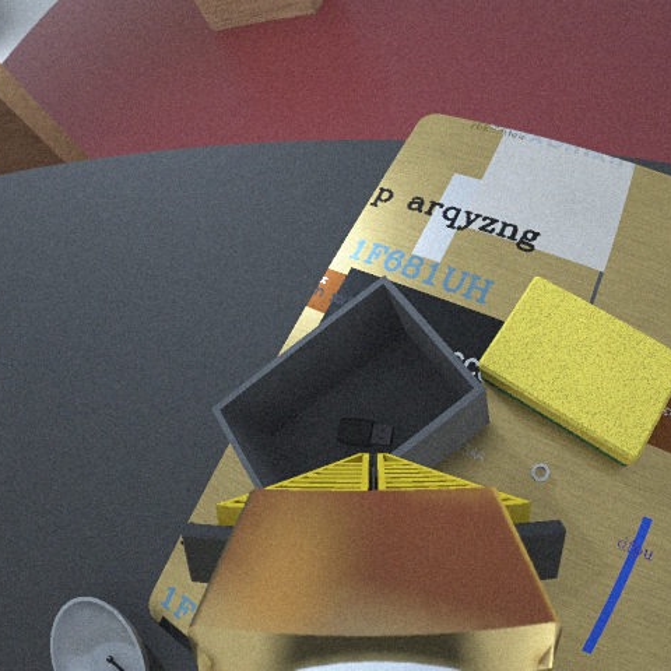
Aiming the tool tip at the sponge at pixel 582,371 without moving forward requires 4.5 inches right and 0.2 inches up.
The gripper, to aim squarely at the nut, must move in the image down.
The distance from the fingertips to the plug is 5.0 inches.
Measured at the fingertips, my distance to the bin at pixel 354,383 is 6.0 inches.
Compared with the jaws, the bowl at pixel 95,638 is off to the left.
The straight-line distance between the gripper tips and the point at 239,174 is 13.5 inches.
